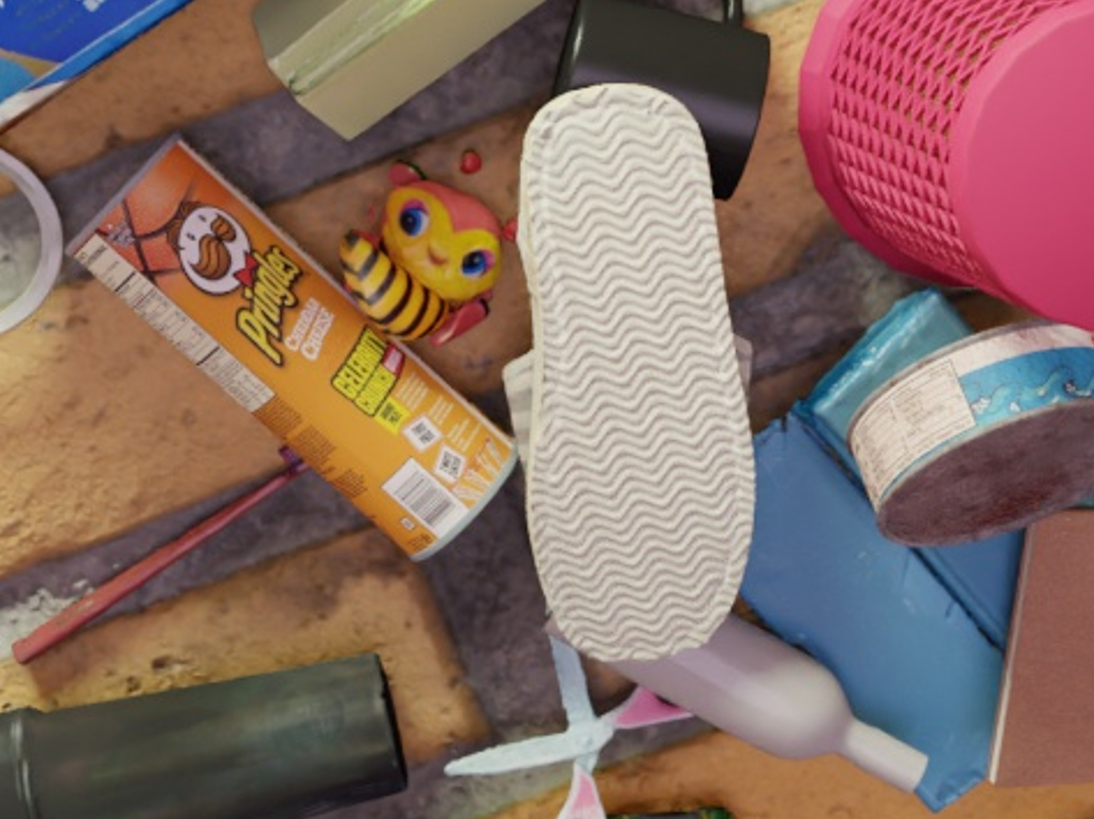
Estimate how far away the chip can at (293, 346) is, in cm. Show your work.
Edges: (122, 192), (477, 515)
Physical span parallel to the image plane ≈ 22.2 cm
Apparent span = √((477 − 122)² + (515 − 192)²) = 480 px
Focal length ≈ 2120 px
Distance = focal length × physical span / apparent span = 2120 × 22.2 / 480 = 98.0 cm
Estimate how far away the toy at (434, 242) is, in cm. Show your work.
Edges: (352, 230), (486, 317)
Physical span parallel to the image plane ≈ 7.4 cm
Apparent span = √((486 − 352)² + (317 − 230)²) = 160 px
Distance = focal length × physical span / apparent span = 2120 × 7.4 / 160 = 98.0 cm
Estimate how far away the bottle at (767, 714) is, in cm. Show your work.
Edges: (606, 664), (923, 774)
Physical span parallel to the image plane ≈ 16.4 cm
Apparent span = √((923 − 606)² + (774 − 664)²) = 336 px
Distance = focal length × physical span / apparent span = 2120 × 16.4 / 336 = 103.5 cm
